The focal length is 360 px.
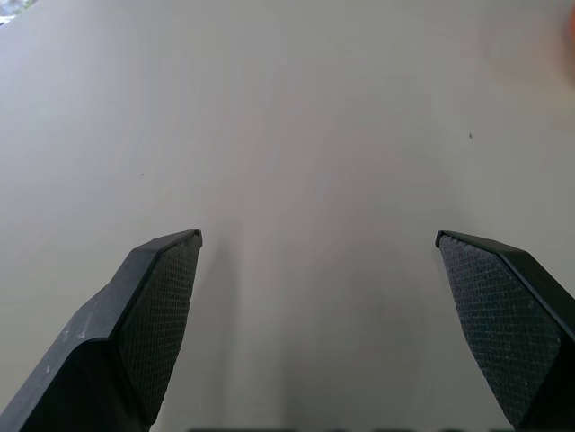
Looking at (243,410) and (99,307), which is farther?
(243,410)

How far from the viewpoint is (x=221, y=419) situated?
0.09 meters

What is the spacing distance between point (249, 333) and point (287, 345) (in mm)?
12

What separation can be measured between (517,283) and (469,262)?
1.9 centimetres

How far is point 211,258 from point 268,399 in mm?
48

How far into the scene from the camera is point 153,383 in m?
0.07

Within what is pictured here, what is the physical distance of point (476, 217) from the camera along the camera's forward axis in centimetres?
11.6

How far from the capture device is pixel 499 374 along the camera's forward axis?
0.07m

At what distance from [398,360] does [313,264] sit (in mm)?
38

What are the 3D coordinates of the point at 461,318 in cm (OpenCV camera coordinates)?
(4.4, 2.5, 8.9)

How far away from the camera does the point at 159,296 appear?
72 millimetres

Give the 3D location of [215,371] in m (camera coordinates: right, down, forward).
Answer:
(-0.020, 0.043, 0.098)

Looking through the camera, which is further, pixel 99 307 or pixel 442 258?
pixel 442 258

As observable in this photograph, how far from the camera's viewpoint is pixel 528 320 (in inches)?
2.52

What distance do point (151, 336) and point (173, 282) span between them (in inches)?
0.62

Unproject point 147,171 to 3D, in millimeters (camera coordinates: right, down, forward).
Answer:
(-58, -19, 145)

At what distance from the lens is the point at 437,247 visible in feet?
0.35

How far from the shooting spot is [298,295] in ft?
0.36

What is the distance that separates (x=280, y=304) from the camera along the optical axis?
0.11 meters

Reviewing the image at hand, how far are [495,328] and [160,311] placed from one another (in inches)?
2.77

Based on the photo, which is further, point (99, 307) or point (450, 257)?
point (450, 257)
